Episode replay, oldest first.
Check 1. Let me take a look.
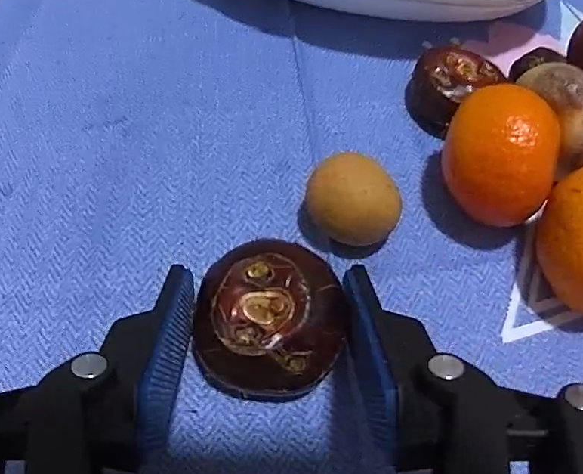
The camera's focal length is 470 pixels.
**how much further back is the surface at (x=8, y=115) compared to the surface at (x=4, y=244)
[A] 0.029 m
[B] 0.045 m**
A

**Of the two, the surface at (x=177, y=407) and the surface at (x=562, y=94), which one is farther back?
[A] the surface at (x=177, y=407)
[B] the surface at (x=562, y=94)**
B

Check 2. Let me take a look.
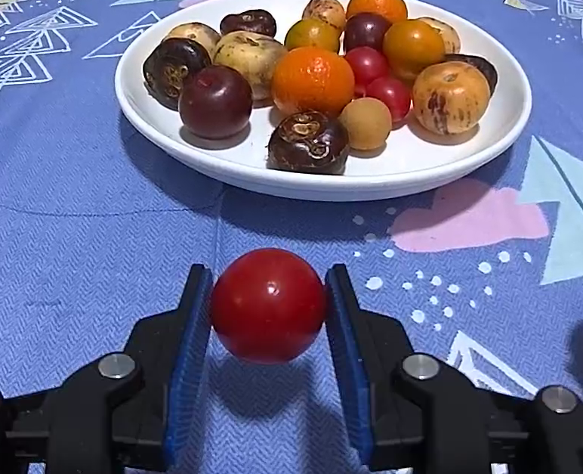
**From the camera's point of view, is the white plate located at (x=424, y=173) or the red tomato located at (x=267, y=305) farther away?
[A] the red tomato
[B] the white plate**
B

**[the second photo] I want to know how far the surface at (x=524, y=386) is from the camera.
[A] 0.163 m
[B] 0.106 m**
A

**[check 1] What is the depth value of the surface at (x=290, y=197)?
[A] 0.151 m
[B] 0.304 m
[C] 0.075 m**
A

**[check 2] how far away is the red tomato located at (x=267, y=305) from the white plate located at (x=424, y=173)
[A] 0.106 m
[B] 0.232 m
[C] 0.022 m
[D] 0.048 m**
A

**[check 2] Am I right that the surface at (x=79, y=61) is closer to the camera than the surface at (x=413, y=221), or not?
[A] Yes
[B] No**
B

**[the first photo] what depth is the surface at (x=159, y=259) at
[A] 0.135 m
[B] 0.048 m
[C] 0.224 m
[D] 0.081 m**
A

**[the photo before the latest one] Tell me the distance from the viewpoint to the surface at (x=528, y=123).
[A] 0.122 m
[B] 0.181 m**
A

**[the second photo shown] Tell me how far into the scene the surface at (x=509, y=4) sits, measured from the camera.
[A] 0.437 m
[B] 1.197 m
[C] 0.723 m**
A

